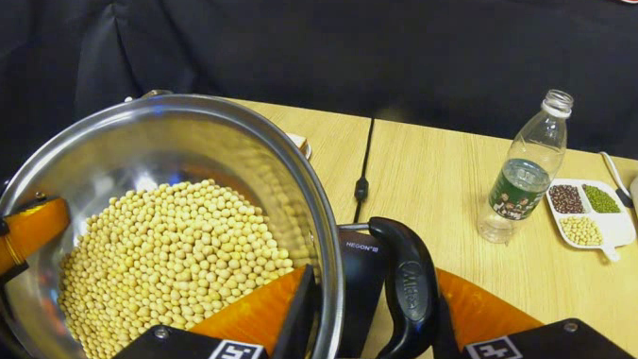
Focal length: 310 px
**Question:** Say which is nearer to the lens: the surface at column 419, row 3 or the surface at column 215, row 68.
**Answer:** the surface at column 419, row 3

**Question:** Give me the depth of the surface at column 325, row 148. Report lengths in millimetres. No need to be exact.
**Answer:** 491 millimetres

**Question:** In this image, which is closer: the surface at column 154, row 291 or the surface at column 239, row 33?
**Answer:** the surface at column 154, row 291

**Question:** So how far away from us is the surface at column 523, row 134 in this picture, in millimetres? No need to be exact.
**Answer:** 237 millimetres

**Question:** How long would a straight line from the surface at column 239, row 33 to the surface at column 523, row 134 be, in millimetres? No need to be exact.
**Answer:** 593 millimetres

